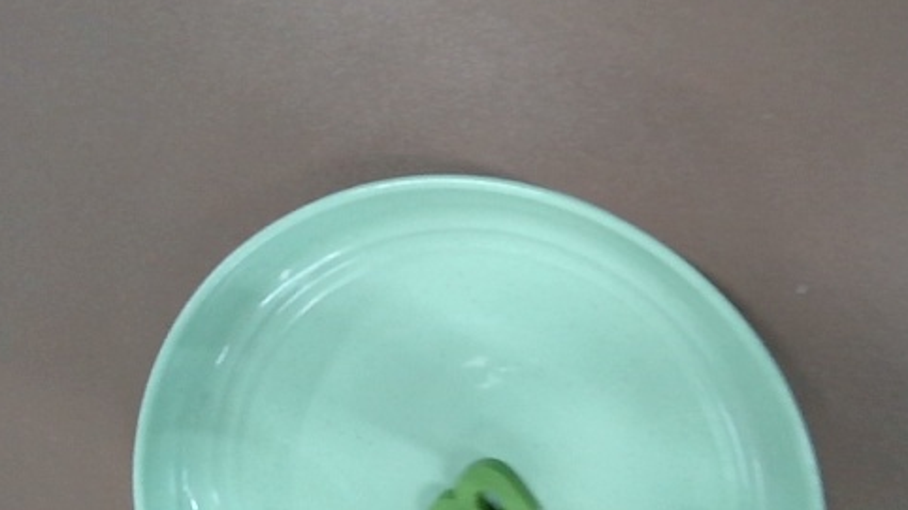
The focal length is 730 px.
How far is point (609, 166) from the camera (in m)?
0.206
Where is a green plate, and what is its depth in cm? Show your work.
Pixel: (413, 330)
Edge pixels: (136, 479), (818, 479)
Apparent span = 818 - 136 = 682 px
Real span ≈ 19.5 cm
Depth = focal length · real span / apparent span = 730 · 19.5 / 682 = 20.9 cm
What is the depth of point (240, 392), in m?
0.227
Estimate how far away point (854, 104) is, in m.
0.192
